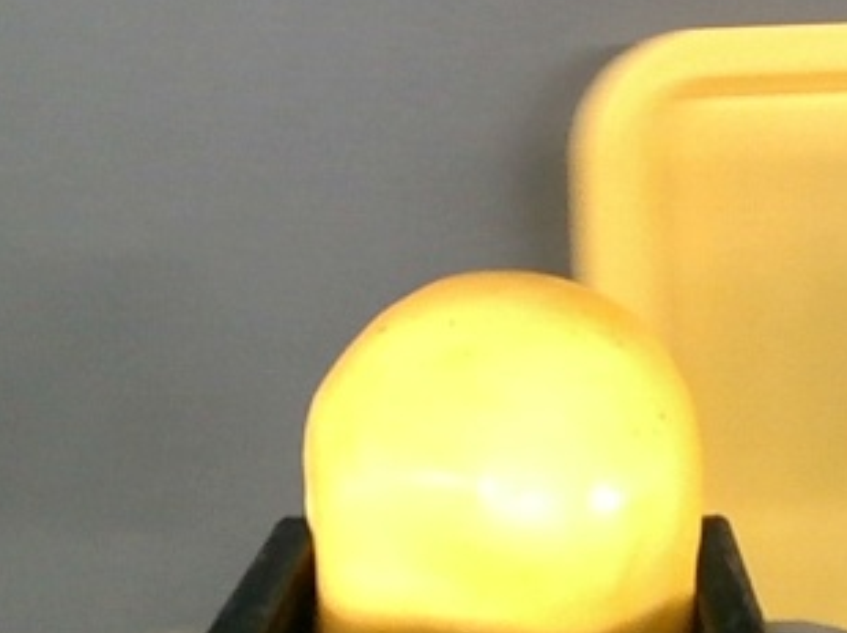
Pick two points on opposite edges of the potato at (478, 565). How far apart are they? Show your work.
Physical size ≈ 5.3 cm
Opposite edges: (316, 565), (694, 565)
Size in pixels = 694 - 316 = 378 px
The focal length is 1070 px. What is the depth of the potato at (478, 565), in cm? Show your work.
Depth = focal length · physical size / size in pixels = 1070 · 5.3 / 378 = 15.0 cm
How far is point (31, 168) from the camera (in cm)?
33.3
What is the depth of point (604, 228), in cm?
31.9
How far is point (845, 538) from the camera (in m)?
0.377
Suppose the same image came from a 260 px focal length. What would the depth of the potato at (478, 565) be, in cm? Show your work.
Depth = focal length · physical size / size in pixels = 260 · 5.3 / 378 = 3.6 cm
